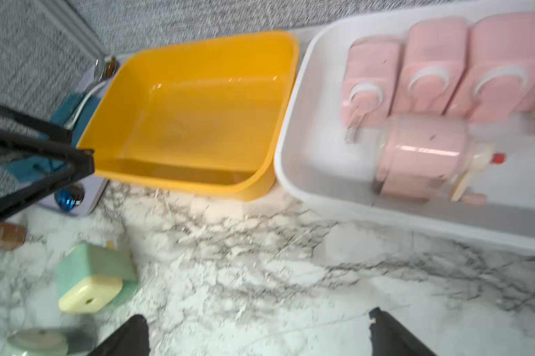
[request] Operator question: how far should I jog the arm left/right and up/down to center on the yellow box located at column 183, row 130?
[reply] left by 147 mm / up by 1 mm
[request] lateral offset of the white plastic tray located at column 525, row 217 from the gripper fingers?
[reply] right by 260 mm
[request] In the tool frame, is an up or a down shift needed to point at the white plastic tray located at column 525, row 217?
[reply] down
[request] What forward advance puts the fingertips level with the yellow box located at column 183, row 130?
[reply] 384 mm
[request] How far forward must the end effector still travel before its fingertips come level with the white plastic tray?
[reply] 133 mm
